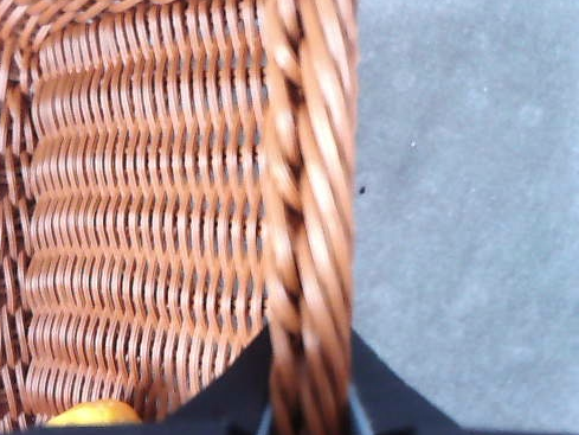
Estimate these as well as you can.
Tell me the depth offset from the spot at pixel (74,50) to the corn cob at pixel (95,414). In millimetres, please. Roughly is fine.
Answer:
-40 mm
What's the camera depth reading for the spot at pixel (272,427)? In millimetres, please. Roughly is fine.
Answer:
84 mm
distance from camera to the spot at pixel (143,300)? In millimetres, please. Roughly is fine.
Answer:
205 mm
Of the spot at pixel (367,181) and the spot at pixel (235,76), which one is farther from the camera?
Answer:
The spot at pixel (367,181)
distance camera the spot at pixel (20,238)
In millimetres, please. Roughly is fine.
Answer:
246 mm
